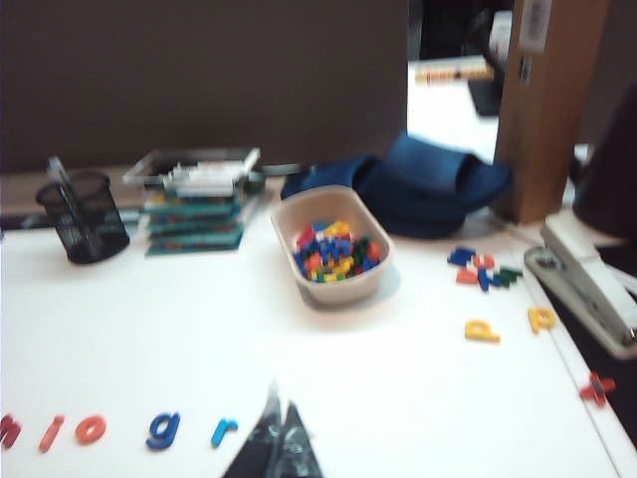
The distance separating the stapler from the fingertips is 44.2 cm.
